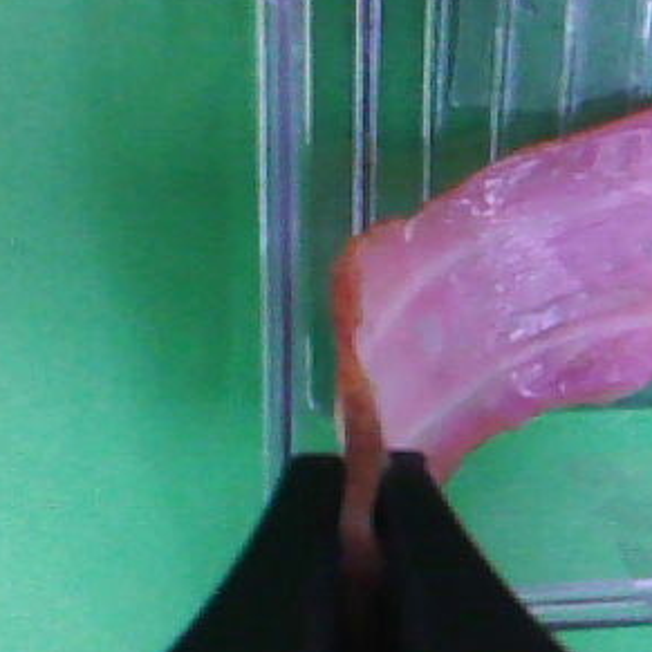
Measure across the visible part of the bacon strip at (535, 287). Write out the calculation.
Actual size ~ 4.2 cm
Edges: (482, 170), (588, 402)
Apparent size = sqrt((588 - 482)**2 + (402 - 170)**2) = 255 px
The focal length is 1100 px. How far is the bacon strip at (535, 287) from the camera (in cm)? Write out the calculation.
Depth = focal length * actual size / apparent size = 1100 * 4.2 / 255 = 18.1 cm
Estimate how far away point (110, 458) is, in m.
0.189
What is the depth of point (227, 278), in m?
0.182
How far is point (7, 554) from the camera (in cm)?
19.3
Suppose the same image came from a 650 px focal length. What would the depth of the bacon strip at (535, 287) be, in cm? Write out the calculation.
Depth = focal length * actual size / apparent size = 650 * 4.2 / 255 = 10.7 cm
